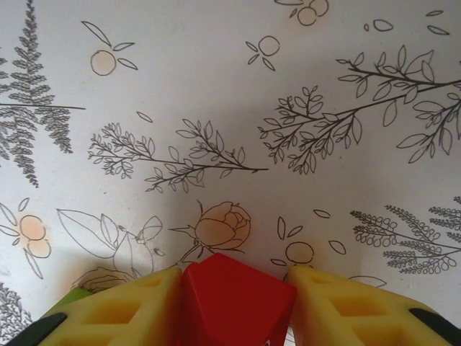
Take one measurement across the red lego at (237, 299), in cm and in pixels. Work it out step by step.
Physical span ≈ 3.2 cm
Edge pixels: (183, 299), (294, 299)
Span in pixels = 294 − 183 = 111 px
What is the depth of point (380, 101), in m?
0.08
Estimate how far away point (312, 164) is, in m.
0.09
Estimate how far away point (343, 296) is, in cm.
7.1
